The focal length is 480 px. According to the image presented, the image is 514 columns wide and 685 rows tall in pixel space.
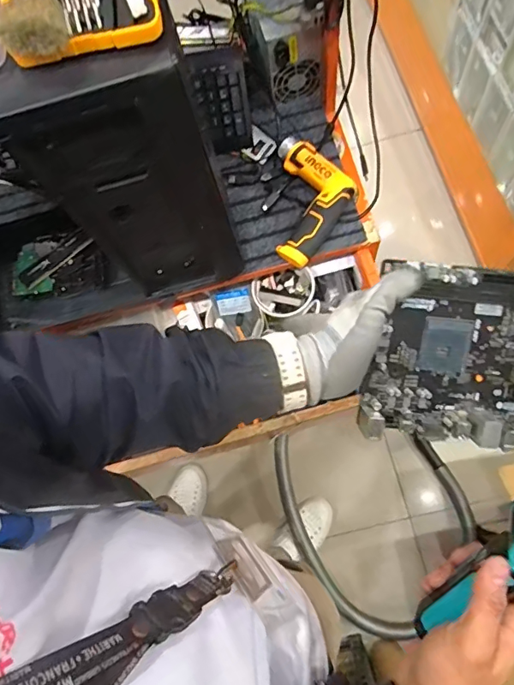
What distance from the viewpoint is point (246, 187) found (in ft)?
2.701

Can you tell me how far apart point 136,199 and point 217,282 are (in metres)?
0.254

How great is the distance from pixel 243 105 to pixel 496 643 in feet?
2.568

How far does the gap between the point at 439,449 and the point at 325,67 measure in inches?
40.75

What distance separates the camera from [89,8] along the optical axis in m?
0.371

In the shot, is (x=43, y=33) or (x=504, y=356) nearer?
(x=43, y=33)

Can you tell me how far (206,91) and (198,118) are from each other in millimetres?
46

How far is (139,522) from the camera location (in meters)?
0.404

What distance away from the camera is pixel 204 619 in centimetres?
32.0

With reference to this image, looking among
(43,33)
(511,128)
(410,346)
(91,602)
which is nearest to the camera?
(91,602)

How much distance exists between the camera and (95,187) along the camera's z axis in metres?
0.500

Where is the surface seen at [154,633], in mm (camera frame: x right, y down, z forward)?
(-58, 165, 274)

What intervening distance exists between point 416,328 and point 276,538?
1009 mm

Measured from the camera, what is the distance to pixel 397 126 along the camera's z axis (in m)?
1.828

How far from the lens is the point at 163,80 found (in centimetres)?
38.3

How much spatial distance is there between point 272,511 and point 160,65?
47.63 inches

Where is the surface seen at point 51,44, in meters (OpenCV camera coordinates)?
(-0.150, -0.217, 0.351)

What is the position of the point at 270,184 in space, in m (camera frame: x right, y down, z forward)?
(0.022, -0.266, 0.811)

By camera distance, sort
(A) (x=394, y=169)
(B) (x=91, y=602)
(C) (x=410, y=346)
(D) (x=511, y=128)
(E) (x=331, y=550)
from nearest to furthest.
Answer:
(B) (x=91, y=602)
(C) (x=410, y=346)
(D) (x=511, y=128)
(E) (x=331, y=550)
(A) (x=394, y=169)

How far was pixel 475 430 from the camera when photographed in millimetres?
499

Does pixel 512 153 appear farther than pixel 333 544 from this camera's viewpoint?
No

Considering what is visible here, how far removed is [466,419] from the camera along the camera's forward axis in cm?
50.4

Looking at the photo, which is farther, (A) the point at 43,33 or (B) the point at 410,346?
(B) the point at 410,346
